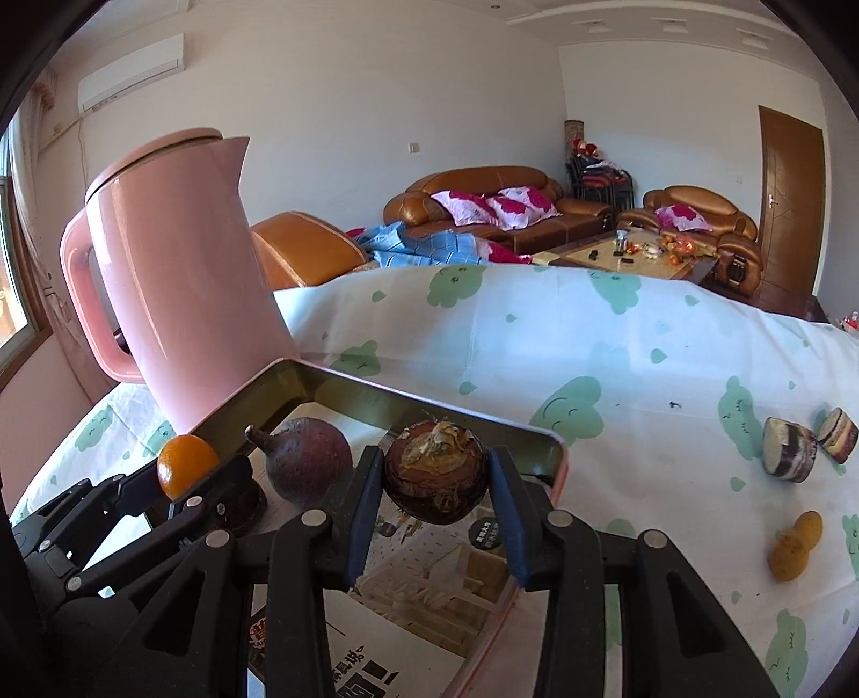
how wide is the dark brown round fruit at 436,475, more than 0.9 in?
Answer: yes
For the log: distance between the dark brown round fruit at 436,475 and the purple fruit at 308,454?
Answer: 2.9 in
